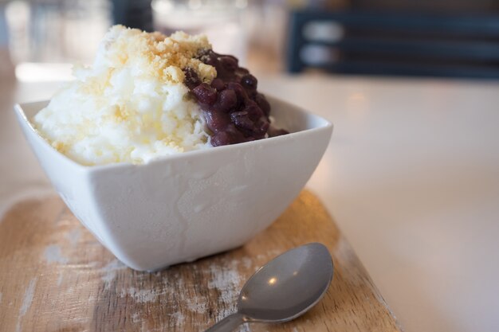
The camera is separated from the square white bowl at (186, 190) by 0.358 m.
